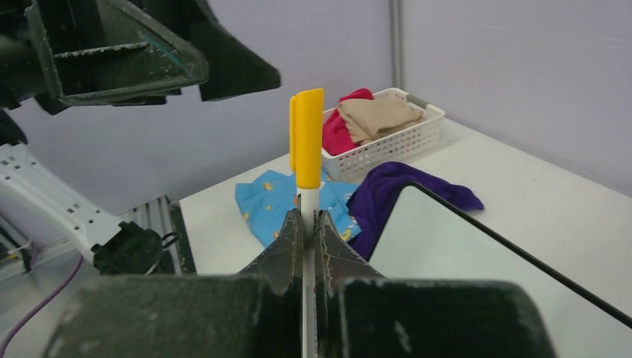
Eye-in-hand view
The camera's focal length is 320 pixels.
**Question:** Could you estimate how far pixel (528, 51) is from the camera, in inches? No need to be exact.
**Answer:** Its depth is about 24 inches.

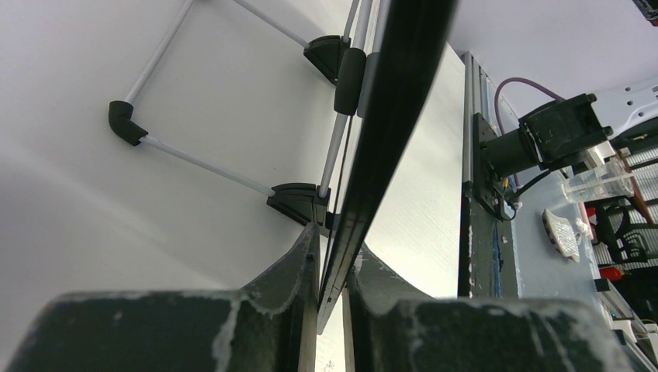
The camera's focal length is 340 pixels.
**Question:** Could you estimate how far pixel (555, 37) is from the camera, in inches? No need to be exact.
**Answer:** Its depth is about 26 inches.

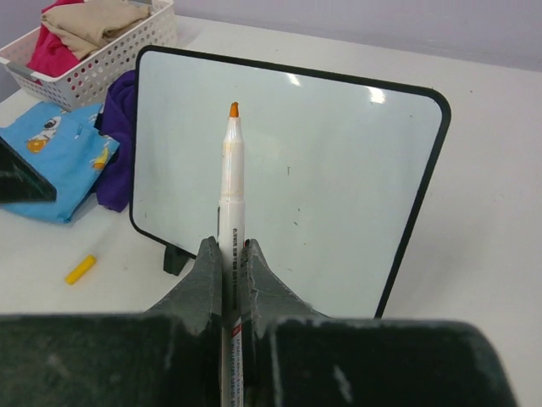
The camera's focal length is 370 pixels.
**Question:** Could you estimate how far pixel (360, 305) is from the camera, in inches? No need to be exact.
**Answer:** Its depth is about 13 inches.

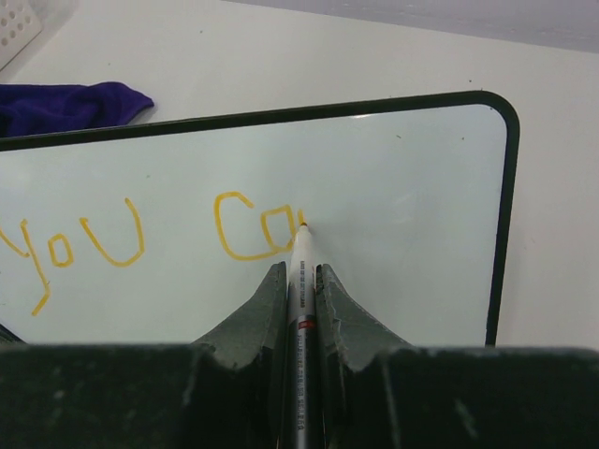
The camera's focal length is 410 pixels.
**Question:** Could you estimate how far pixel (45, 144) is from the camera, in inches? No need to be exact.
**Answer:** Its depth is about 7 inches.

